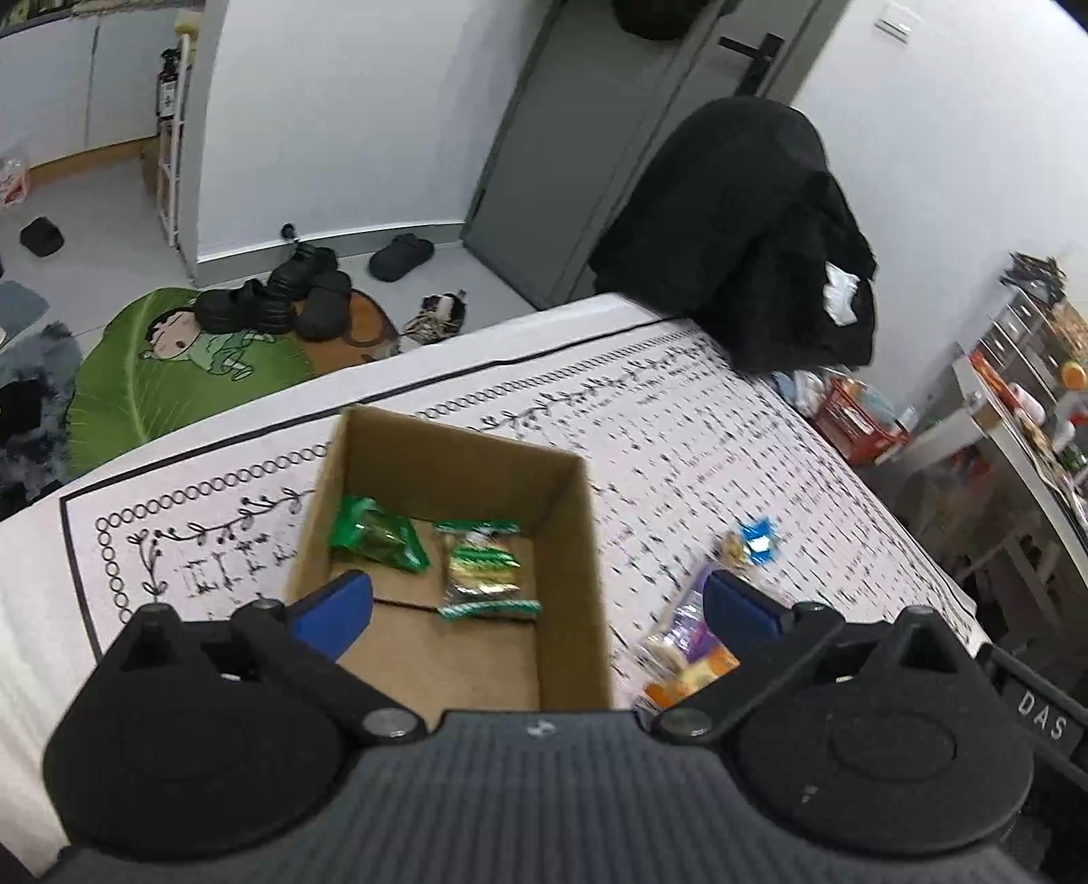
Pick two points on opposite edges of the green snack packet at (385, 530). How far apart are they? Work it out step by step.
True span: about 3.1 cm
Opposite edges: (375, 562), (391, 514)
Span in the image = sqrt((391 - 375)^2 + (562 - 514)^2) = 51 px
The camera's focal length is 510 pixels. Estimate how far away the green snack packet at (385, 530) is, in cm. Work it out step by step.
Depth = focal length * true span / span in the image = 510 * 3.1 / 51 = 31.0 cm
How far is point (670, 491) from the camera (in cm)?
45.0
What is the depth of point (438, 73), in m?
1.015
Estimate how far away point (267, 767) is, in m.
0.046
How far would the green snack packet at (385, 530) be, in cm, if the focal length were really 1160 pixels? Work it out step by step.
Depth = focal length * true span / span in the image = 1160 * 3.1 / 51 = 70.5 cm
